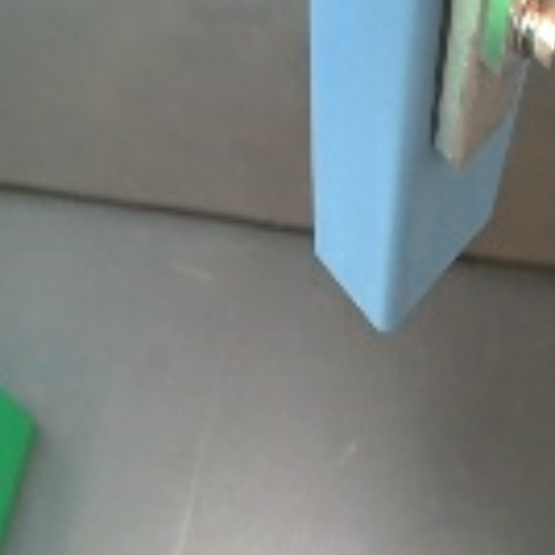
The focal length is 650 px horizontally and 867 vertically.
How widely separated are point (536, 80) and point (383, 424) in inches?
6.02

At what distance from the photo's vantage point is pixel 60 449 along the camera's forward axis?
362 mm

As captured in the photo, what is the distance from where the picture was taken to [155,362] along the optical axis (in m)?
0.371

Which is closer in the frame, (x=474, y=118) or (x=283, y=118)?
(x=474, y=118)

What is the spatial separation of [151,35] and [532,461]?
26.9 centimetres

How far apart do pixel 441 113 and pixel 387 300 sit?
2.08 inches

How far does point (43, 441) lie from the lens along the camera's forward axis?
14.40 inches

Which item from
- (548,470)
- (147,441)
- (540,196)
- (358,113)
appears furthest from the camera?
(147,441)

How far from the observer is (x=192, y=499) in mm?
337

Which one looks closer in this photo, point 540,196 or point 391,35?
point 391,35

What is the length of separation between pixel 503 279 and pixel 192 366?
17.4 cm

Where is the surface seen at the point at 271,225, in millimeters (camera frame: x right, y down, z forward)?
(-3, -23, 391)

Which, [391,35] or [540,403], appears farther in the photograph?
[540,403]

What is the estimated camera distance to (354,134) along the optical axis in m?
0.150

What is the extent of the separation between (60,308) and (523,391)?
26.2 cm

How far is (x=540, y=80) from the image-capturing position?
311mm

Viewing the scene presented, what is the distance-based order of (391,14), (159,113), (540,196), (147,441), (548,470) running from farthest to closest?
(159,113)
(147,441)
(540,196)
(548,470)
(391,14)

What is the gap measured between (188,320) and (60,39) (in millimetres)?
148

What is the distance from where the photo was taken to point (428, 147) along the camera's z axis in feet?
0.466

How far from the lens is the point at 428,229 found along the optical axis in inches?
6.50

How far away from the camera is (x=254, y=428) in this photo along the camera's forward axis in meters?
0.345

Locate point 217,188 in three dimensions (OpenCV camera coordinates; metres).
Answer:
(-0.035, -0.040, 0.389)

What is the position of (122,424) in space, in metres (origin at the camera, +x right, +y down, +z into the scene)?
(-0.080, 0.057, 0.361)
